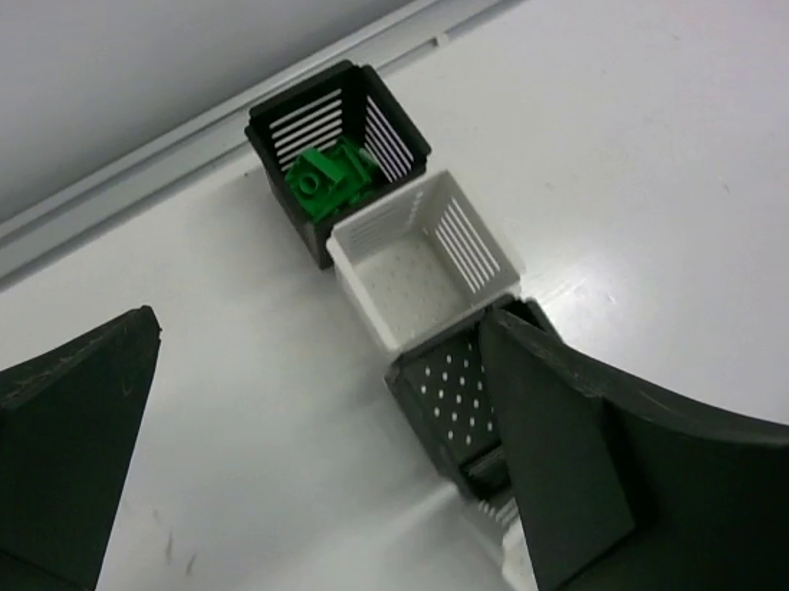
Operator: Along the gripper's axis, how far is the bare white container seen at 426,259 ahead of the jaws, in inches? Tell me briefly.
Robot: 6.9 inches forward.
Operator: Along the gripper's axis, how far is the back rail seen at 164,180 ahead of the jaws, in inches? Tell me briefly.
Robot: 9.5 inches forward.
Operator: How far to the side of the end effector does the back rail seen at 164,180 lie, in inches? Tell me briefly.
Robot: 5.0 inches to the left.
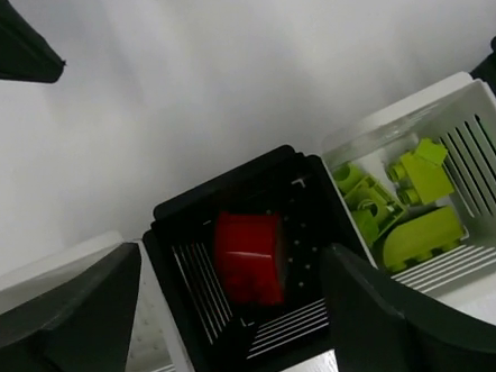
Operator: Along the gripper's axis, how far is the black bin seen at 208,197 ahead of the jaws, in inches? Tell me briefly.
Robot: 1.7 inches forward.
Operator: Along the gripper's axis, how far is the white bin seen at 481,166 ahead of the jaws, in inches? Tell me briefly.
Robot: 2.6 inches forward.
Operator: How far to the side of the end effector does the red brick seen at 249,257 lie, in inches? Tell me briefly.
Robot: 0.3 inches to the right.
